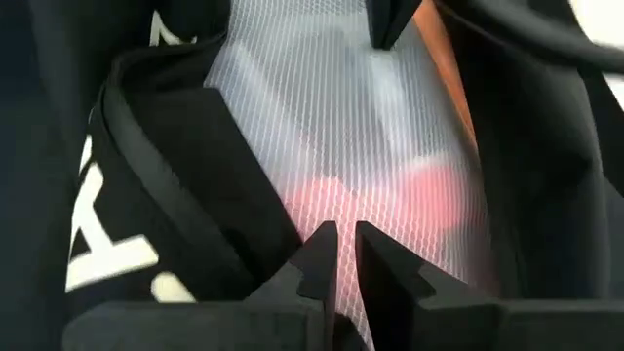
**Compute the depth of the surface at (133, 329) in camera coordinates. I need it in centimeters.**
3.5 cm.

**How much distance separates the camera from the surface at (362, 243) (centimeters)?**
9.2 cm.

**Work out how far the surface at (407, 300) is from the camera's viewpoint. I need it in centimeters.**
6.1 cm.

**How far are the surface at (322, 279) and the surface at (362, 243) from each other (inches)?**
1.2 in.

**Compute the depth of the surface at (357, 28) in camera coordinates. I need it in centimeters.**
18.2 cm.

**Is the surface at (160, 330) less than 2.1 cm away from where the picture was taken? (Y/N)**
N.

